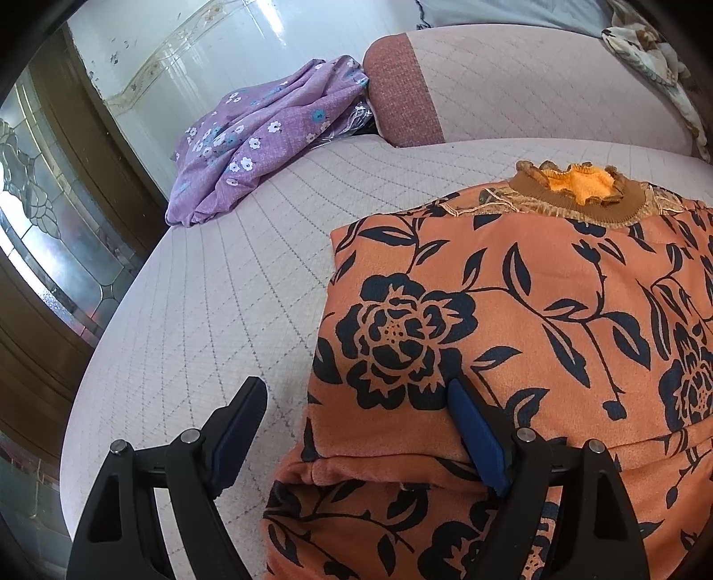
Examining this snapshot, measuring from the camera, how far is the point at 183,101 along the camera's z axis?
0.560 m

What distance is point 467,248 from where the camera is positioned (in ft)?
0.445

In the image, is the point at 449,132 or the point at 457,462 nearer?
the point at 457,462

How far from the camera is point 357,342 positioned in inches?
4.62

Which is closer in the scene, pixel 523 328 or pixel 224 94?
pixel 523 328

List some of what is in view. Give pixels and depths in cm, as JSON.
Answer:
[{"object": "crumpled purple flowered cloth", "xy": [263, 134], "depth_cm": 35.5}, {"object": "pale quilted sofa seat", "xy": [213, 303], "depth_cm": 22.4}, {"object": "reddish-ended backrest cushion", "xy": [401, 89], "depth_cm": 31.9}]

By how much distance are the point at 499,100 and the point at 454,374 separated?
0.414m

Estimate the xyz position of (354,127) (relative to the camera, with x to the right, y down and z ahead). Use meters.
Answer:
(-0.001, -0.309, 0.406)

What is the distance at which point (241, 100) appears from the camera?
472 mm

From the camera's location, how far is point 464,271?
0.419 ft

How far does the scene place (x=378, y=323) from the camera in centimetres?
12.0

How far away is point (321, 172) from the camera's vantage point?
34.1cm

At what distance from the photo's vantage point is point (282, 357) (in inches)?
6.13

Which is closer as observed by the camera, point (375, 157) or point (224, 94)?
point (375, 157)

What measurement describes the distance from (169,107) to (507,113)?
969 mm

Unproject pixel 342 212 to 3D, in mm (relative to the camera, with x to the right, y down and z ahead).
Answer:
(-12, -89, 252)

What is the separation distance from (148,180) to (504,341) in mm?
1085

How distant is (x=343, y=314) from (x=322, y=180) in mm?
255
